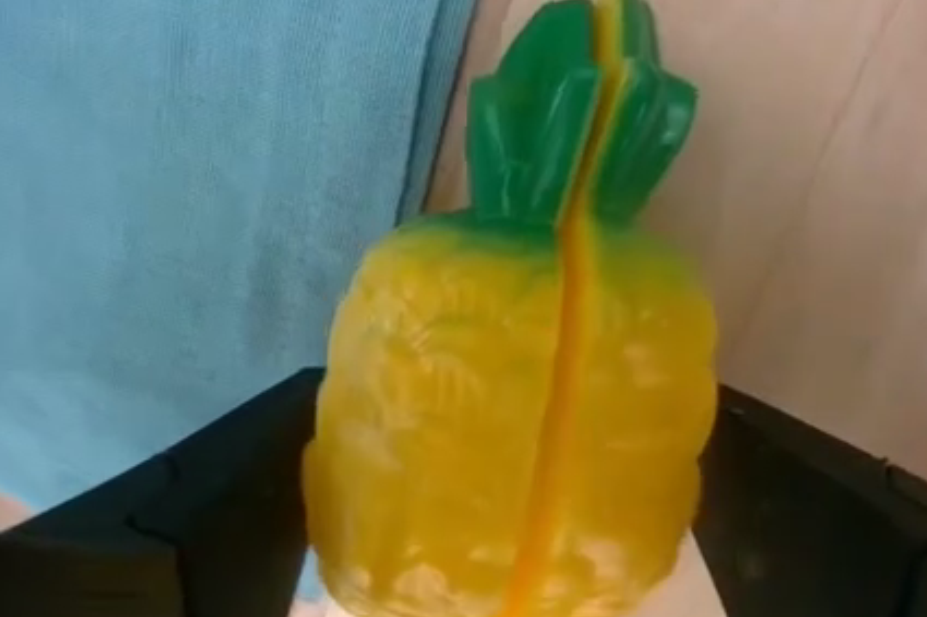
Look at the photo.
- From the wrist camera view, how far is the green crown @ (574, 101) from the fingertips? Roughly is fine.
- About 2 inches from the green crown @ (574, 101).
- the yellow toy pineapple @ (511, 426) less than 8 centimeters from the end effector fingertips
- Yes.
